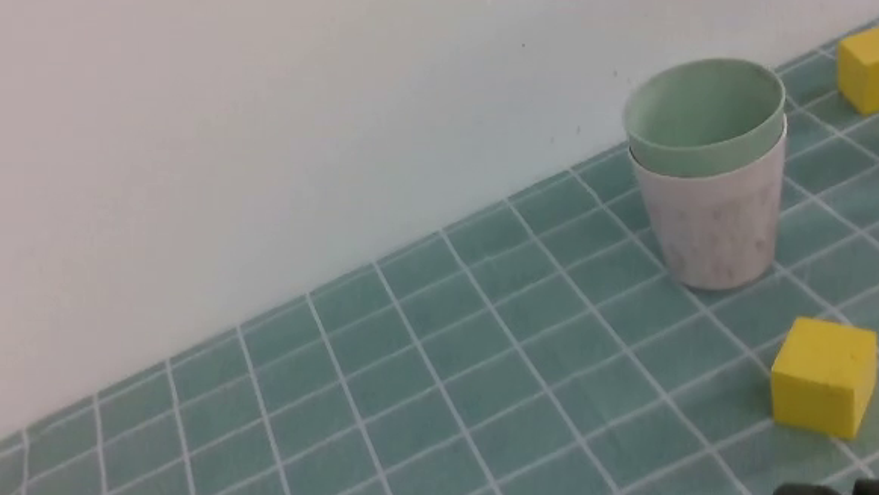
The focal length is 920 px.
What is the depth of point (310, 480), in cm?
50.6
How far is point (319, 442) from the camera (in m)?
0.526
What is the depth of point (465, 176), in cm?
63.5
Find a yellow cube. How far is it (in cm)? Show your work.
Position in the image: (825, 367)
Endpoints: (810, 428), (836, 324)
Size in the image = √((836 − 810)² + (428 − 324)²) = 107 px
Physical size ≈ 5.1 cm
Distance = focal length × physical size / size in the image = 920 × 5.1 / 107 = 43.9 cm
